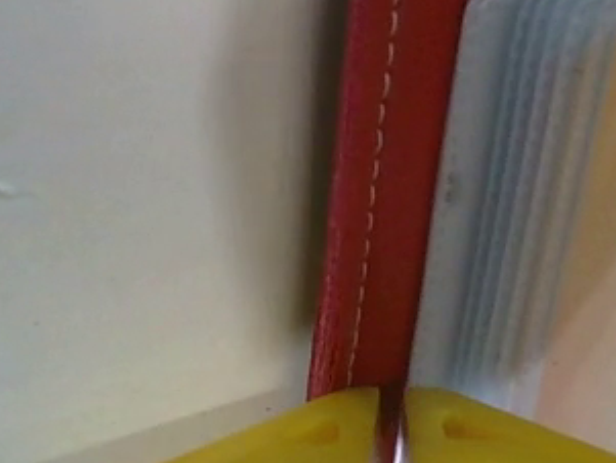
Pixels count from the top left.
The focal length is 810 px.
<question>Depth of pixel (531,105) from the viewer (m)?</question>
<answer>About 0.080 m.</answer>
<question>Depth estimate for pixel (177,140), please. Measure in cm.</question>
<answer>About 7.2 cm.</answer>
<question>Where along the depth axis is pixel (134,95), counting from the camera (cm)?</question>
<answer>About 6.8 cm.</answer>
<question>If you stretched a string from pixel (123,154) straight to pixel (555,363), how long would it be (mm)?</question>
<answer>About 61 mm.</answer>
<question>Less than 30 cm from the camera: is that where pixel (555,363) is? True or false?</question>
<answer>True.</answer>
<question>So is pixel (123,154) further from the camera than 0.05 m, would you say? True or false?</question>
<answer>True.</answer>
